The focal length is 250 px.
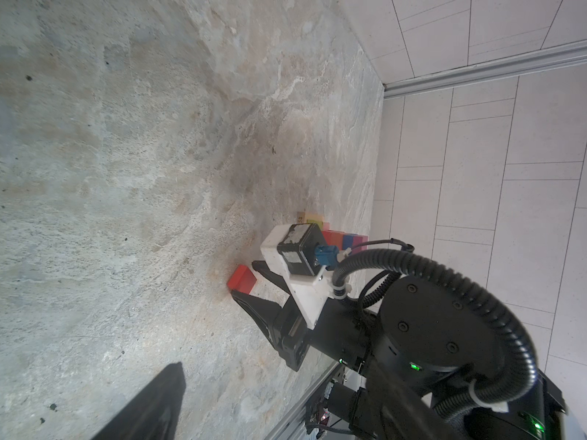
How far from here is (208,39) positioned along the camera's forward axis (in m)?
0.249

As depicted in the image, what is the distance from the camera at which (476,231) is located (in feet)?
2.347

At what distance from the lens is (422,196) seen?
782 millimetres

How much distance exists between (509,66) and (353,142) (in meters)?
0.439

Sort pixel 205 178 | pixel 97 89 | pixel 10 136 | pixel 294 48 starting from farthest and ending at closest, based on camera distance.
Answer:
pixel 294 48 > pixel 205 178 > pixel 97 89 > pixel 10 136

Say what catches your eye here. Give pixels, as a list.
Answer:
- tower (345,240)

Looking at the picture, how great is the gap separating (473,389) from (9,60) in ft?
1.052

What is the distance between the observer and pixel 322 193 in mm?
489

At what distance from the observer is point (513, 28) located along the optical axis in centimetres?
57.8

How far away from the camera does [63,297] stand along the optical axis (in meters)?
0.159

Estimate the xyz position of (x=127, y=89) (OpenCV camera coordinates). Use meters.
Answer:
(-0.131, -0.095, 0.189)

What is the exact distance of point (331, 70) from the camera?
1.573 ft

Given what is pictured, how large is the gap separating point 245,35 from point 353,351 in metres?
0.335

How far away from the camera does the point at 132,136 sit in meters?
0.193

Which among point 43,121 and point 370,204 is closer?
point 43,121

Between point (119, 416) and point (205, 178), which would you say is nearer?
point (119, 416)

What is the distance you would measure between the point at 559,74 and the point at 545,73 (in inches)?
0.92

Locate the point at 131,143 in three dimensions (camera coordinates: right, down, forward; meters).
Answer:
(-0.132, -0.058, 0.193)
